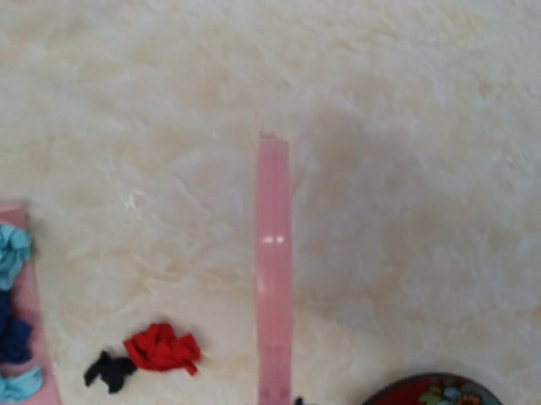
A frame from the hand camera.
does the red scrap @ [163, 348] exceed 10 cm in distance from the camera
Yes or no?
Yes
depth of the black scrap @ [108, 371]
[centimeters]
25.2 cm
How long would a straight line from the black scrap @ [108, 371] to the spot at [193, 339] be? [centimeters]
5.8 cm
Tell me how far into the scene the spot at [490, 72] sits, measured from the camera. [centimeters]
37.0 cm
Assess if the spot at [131, 350] is at a larger distance from the camera than the spot at [383, 249]. Yes or no?
No
